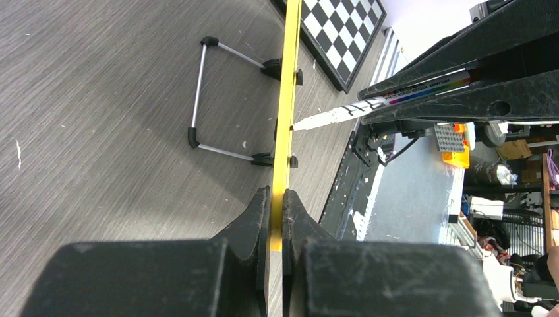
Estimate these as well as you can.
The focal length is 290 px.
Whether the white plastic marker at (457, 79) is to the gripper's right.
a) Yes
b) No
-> a
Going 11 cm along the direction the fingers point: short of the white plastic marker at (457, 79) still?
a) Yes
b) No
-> b
